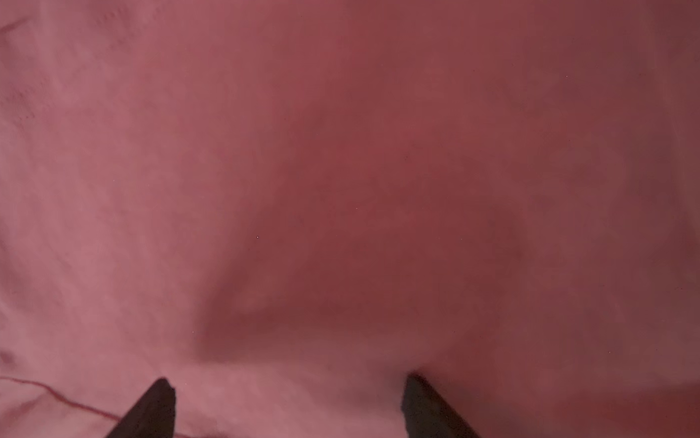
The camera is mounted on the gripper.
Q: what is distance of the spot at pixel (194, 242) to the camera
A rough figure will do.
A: About 0.10 m.
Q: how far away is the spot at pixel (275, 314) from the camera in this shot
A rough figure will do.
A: About 0.11 m.
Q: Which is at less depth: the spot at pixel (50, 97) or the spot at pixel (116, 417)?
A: The spot at pixel (50, 97).
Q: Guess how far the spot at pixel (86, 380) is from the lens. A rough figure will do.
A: About 0.11 m.
